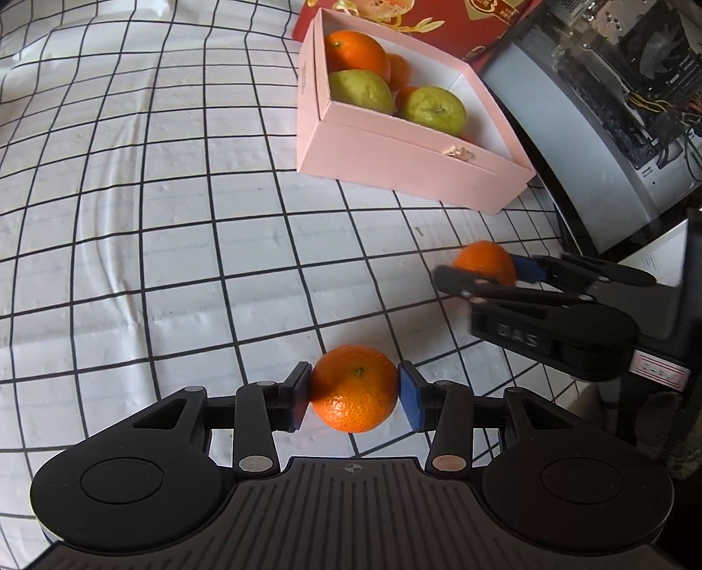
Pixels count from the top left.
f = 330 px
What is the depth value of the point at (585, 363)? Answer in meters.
0.105 m or so.
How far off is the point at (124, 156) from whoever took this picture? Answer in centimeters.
Around 17.6 cm.
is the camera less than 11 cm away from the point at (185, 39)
no
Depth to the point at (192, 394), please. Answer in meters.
I'd say 0.086 m.
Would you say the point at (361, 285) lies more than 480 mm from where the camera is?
no
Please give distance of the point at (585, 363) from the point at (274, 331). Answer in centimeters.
About 15.4 cm apart.
